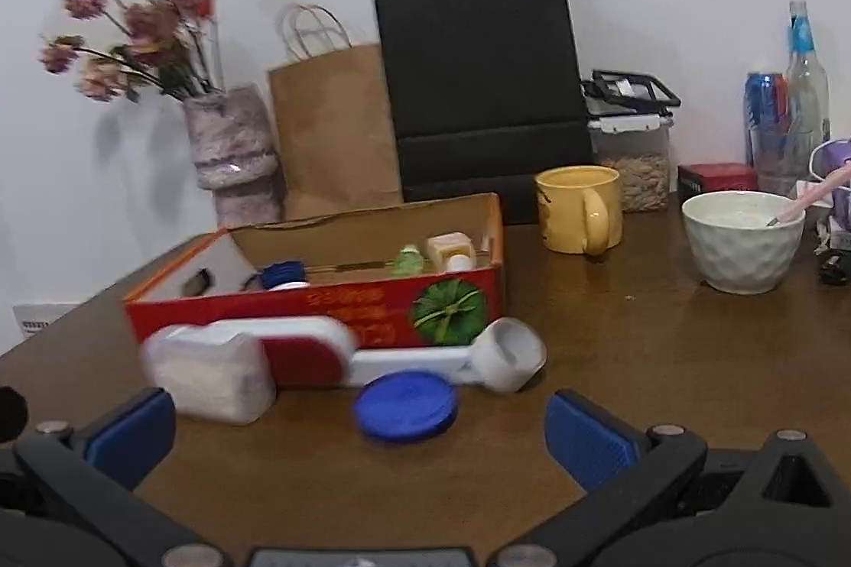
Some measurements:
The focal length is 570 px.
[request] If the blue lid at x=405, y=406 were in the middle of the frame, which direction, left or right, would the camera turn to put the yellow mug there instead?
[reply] Right
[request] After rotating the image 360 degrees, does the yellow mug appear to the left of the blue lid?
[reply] No
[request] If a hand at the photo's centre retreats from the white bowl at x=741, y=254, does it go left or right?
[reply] Left
